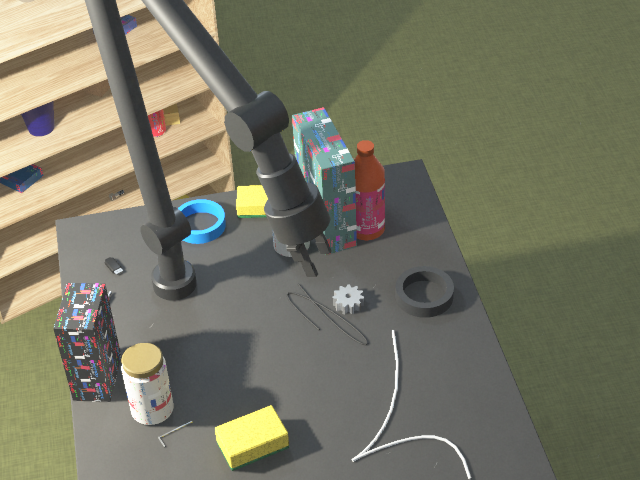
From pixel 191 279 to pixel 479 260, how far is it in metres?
1.268

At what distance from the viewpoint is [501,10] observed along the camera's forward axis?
162.31 inches

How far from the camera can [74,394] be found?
2.044 m

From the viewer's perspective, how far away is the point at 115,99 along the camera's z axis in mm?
1970

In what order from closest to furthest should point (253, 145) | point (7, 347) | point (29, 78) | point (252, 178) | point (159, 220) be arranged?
1. point (253, 145)
2. point (159, 220)
3. point (29, 78)
4. point (7, 347)
5. point (252, 178)

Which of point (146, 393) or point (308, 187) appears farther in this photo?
point (146, 393)

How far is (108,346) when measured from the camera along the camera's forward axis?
2.030 m

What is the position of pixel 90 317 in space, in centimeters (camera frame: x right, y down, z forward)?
(-35.5, 12.0, 194.7)

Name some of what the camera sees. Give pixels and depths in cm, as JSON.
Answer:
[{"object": "box", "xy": [88, 341], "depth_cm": 195.0}]

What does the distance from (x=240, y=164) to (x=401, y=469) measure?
1805 mm

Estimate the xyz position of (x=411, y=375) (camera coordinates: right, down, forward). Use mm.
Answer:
(150, 222, 2068)

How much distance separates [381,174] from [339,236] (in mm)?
137

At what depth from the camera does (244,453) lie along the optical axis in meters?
1.927

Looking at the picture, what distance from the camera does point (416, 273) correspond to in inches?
86.91

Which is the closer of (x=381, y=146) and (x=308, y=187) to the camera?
(x=308, y=187)

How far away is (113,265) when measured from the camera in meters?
2.266

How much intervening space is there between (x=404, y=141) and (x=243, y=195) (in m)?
1.374

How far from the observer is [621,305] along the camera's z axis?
10.373 feet
